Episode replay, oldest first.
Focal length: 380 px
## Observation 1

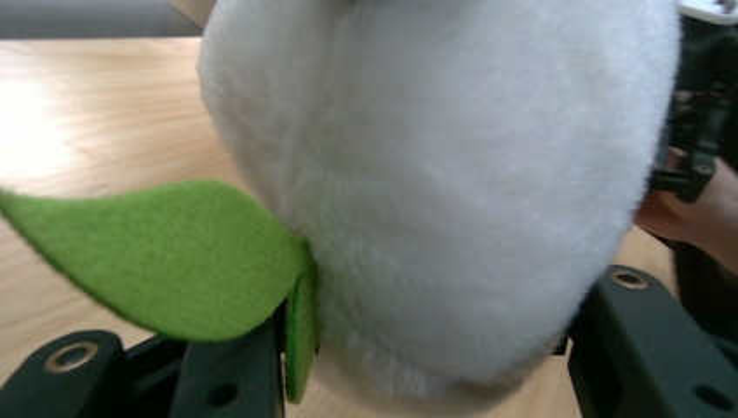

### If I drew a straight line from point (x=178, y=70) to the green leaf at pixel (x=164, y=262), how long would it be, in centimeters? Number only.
39.4

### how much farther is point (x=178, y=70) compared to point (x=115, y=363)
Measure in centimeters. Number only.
31.2

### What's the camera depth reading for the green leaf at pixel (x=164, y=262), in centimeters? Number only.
4.5

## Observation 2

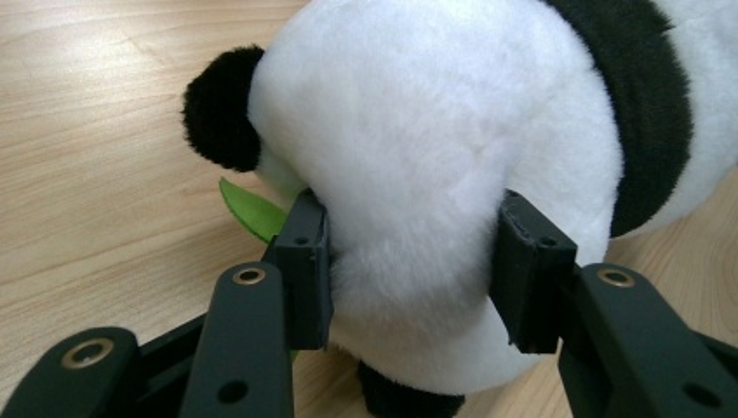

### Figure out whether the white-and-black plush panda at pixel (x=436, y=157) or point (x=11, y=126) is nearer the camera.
white-and-black plush panda at pixel (x=436, y=157)

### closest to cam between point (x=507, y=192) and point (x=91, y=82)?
point (x=507, y=192)

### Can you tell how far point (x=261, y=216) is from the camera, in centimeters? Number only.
12.1

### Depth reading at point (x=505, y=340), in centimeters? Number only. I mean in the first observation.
6.6

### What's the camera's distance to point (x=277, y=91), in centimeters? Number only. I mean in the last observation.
8.9

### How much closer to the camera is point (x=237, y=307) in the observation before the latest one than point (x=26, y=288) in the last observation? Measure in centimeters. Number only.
6.8

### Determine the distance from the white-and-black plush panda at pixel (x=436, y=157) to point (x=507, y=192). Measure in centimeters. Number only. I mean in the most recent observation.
2.2

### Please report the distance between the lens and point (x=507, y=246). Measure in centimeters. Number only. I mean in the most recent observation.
8.0

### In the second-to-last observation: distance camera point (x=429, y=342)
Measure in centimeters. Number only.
6.7

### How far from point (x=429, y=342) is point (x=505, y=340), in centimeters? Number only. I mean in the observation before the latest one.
1.3

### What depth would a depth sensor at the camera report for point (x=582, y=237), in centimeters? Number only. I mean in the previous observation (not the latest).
6.1

